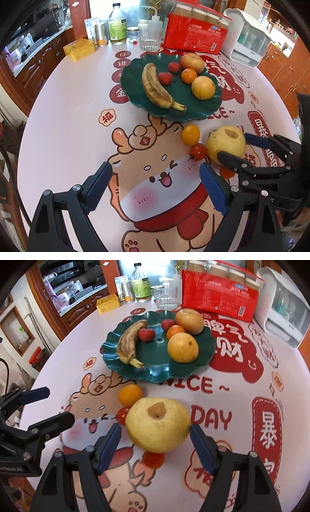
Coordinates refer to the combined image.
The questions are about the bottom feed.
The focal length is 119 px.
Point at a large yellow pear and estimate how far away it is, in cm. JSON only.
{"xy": [158, 429], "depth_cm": 10.7}
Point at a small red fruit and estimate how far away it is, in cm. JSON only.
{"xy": [153, 459], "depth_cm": 12.6}
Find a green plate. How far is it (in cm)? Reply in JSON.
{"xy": [155, 368], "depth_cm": 20.1}
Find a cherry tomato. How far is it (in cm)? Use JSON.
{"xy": [122, 415], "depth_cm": 15.6}
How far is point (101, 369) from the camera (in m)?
0.231
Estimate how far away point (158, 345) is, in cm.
23.3
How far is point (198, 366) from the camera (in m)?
0.174
